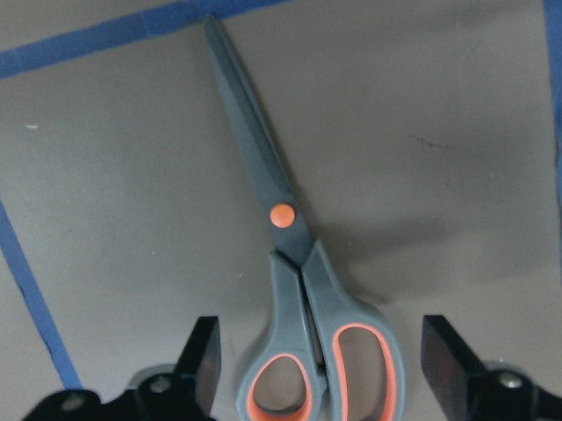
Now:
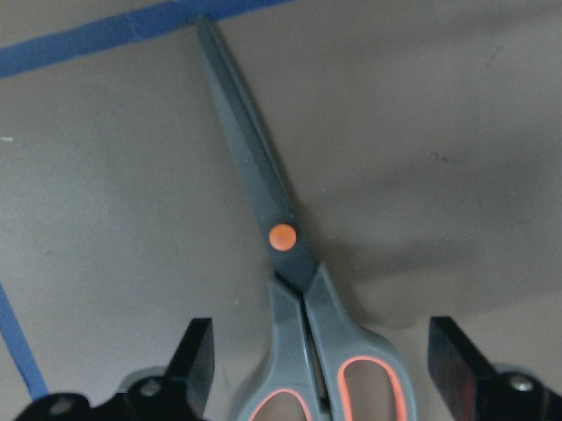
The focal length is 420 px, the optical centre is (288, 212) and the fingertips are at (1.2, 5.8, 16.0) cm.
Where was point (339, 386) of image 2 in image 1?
[334, 351]
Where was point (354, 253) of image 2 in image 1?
[347, 231]
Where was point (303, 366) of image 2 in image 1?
[301, 332]
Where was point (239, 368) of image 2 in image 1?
[243, 336]
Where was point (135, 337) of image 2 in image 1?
[149, 309]
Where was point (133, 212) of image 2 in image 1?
[147, 193]
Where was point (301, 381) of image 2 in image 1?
[300, 346]
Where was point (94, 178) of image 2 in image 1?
[111, 162]
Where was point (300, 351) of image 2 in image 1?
[298, 320]
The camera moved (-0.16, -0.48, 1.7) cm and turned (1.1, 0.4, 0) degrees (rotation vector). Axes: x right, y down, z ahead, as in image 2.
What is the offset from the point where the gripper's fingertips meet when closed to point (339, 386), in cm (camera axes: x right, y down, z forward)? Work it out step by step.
In image 1: (334, 351)
Lens distortion: small
Corrected for the turn = (334, 351) rotated by (-1.1, -0.4, 0) degrees = (331, 360)
Shift in y = 360 - 386 = -26 px
Pixels from centre = 360 - 212 = 148 px
Depth = (focal length · move down - pixels from centre · move ahead) / shift = (420 · (-0.48) - 148 · 1.7) / (-26) = (-201.6 - 251.6) / (-26) = -453.2 / (-26) = 17.4 cm
Right of the camera = (x - centre x) · depth / focal length = (339 - 288) · 17.4 / 420 = 2.1 cm
Down from the camera = (y - centre y) · depth / focal length = (386 - 212) · 17.4 / 420 = 7.2 cm
Offset = (right, down, depth) - fingertips = (2.1, 7.2, 17.4) - (1.2, 5.8, 16.0) = (0.9, 1.4, 1.4) cm
Between the fingers? maybe
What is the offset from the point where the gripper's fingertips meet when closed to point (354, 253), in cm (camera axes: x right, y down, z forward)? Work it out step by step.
In image 1: (347, 231)
Lens distortion: small
Corrected for the turn = (347, 231) rotated by (-1.1, -0.4, 0) degrees = (344, 239)
Shift in y = 239 - 253 = -14 px
Pixels from centre = 239 - 212 = 27 px
Depth = (focal length · move down - pixels from centre · move ahead) / shift = (420 · (-0.48) - 27 · 1.7) / (-14) = (-201.6 - 45.9) / (-14) = -247.5 / (-14) = 17.7 cm
Right of the camera = (x - centre x) · depth / focal length = (354 - 288) · 17.7 / 420 = 2.8 cm
Down from the camera = (y - centre y) · depth / focal length = (253 - 212) · 17.7 / 420 = 1.7 cm
Offset = (right, down, depth) - fingertips = (2.8, 1.7, 17.7) - (1.2, 5.8, 16.0) = (1.6, -4.1, 1.7) cm
Between the fingers? no
